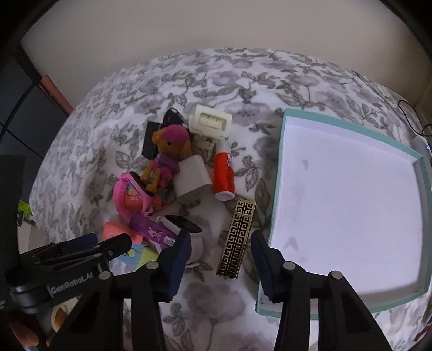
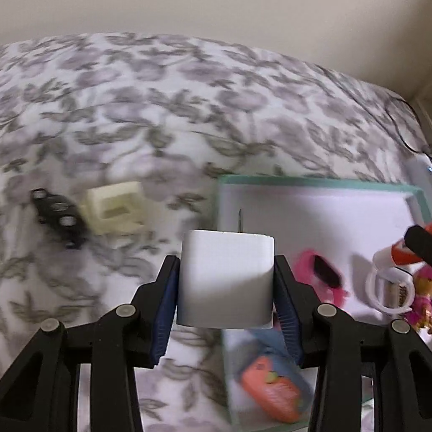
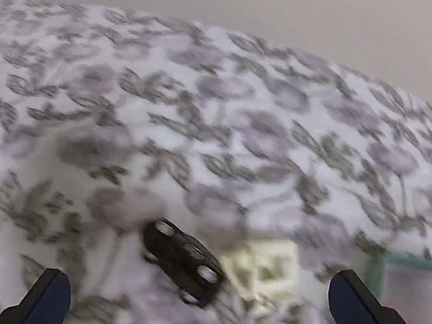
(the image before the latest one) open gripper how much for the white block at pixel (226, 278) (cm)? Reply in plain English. Measured across, the white block at pixel (226, 278) comes to 4.1 centimetres.
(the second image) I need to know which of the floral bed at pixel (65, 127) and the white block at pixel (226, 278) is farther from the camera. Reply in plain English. Of the floral bed at pixel (65, 127) and the white block at pixel (226, 278), the one sitting further away is the floral bed.
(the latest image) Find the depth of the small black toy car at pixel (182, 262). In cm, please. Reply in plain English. Looking through the camera, the small black toy car at pixel (182, 262) is about 21.4 centimetres away.
